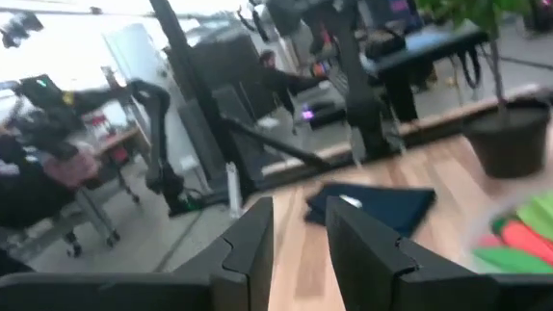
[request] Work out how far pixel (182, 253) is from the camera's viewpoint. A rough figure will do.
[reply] 99 inches
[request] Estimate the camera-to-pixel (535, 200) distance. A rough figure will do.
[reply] 14 inches
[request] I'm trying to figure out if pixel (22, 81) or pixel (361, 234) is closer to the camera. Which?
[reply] pixel (361, 234)
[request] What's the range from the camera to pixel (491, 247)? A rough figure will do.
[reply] 14 inches
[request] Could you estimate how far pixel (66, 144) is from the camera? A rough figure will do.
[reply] 25 inches
